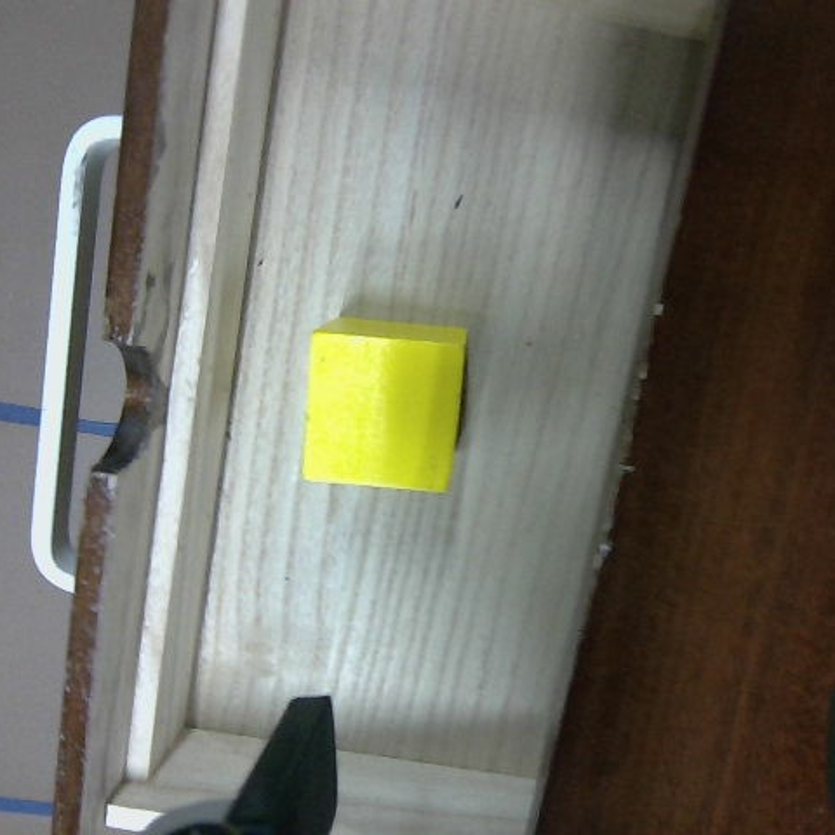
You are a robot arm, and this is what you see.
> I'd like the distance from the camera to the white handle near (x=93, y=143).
0.256 m
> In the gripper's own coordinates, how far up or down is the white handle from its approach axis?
Up 0.134 m
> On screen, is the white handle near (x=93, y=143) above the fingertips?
Yes
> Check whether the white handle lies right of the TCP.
No
